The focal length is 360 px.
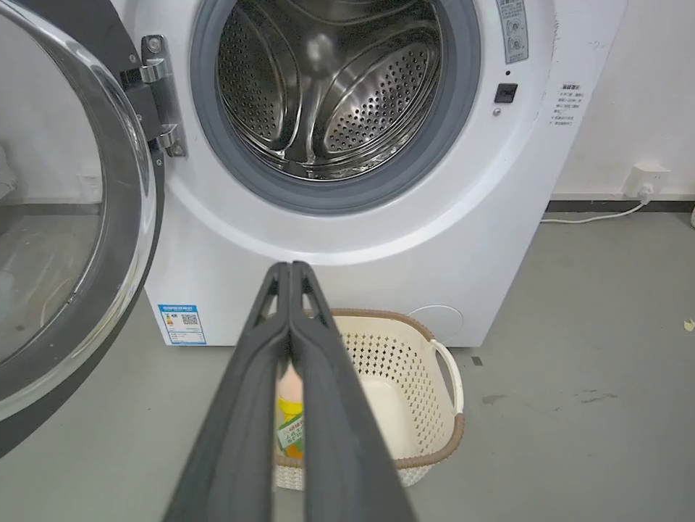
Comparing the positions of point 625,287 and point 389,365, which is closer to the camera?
point 389,365

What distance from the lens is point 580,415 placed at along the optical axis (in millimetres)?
650

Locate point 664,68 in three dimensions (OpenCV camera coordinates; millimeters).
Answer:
(795, -483, 939)

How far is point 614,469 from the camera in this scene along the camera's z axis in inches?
22.89

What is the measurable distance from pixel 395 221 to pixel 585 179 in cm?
88.3

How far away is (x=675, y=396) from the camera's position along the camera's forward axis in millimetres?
693

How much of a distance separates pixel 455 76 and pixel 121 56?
0.361 meters

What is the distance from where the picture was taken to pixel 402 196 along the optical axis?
512mm

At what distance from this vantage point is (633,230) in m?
1.129

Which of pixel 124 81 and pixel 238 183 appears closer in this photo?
pixel 124 81

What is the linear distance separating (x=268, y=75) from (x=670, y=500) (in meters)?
0.977

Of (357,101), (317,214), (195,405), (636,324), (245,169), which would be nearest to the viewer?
(245,169)

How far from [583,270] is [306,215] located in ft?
2.619

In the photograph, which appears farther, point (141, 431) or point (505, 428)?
point (505, 428)

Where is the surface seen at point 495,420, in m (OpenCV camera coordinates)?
(0.243, 0.266, 0.630)

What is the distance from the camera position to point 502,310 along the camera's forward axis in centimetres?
83.6

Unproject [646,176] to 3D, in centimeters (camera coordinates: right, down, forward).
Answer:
(85.4, -24.4, 110.0)

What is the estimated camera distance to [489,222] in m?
0.527

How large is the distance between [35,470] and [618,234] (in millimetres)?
1465

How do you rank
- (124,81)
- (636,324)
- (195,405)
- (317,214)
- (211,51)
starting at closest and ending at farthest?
(124,81) → (211,51) → (317,214) → (195,405) → (636,324)

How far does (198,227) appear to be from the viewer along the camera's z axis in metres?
0.486

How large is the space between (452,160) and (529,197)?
117mm

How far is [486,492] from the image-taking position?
0.539 metres
